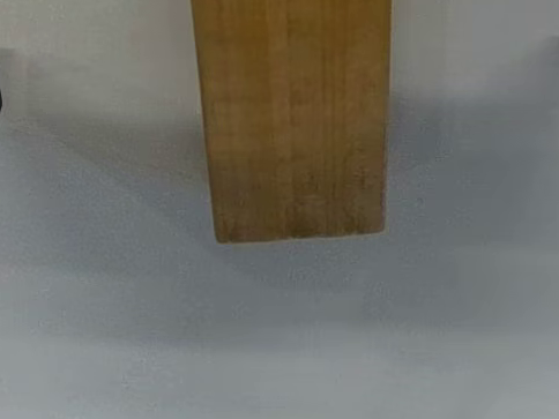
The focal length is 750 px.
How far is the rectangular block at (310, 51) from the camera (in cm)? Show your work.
Actual size ≈ 3.5 cm
Endpoints: (197, 59), (390, 46)
Size in the image = sqrt((390 - 197)^2 + (59 - 46)^2) = 193 px
Distance = focal length * actual size / size in the image = 750 * 3.5 / 193 = 13.6 cm
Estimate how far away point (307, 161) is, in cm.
14.6
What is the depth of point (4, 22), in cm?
15.8
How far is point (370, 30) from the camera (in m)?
0.135
